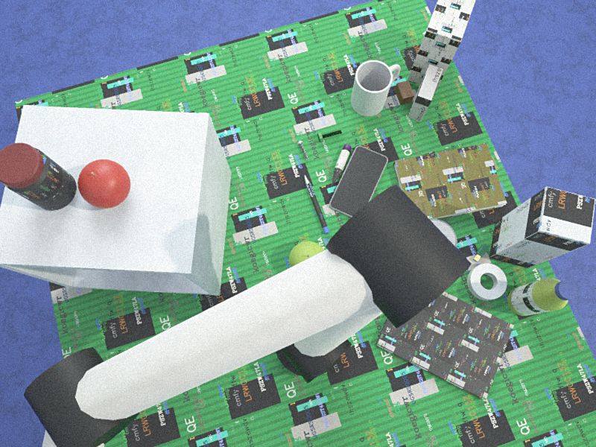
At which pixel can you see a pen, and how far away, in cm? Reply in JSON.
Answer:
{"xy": [316, 206], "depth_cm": 93.9}

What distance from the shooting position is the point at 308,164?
97.4cm

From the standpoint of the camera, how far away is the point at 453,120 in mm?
999

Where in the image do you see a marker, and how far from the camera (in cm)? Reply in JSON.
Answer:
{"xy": [341, 162], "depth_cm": 95.8}

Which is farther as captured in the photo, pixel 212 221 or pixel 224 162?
pixel 224 162

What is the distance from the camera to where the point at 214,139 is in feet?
2.590

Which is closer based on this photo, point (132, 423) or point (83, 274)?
point (132, 423)

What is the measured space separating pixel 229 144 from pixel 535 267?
64.1 centimetres

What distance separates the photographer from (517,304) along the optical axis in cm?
86.2

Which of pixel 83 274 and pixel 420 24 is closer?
pixel 83 274

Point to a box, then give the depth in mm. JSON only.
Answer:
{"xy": [543, 228], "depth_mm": 724}

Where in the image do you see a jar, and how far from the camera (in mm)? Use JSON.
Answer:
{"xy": [36, 176], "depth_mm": 603}

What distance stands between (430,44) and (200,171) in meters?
0.501

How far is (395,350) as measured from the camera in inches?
34.03

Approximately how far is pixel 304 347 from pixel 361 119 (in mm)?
503

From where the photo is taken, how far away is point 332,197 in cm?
94.7

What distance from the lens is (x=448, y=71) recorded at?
1.029m

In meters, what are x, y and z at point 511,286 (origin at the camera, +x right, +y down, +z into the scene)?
(0.400, 0.118, 0.906)

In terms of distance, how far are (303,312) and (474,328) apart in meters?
0.520

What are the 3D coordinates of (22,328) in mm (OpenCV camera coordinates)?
(-869, 330, 1524)

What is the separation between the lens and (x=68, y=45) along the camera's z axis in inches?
70.83
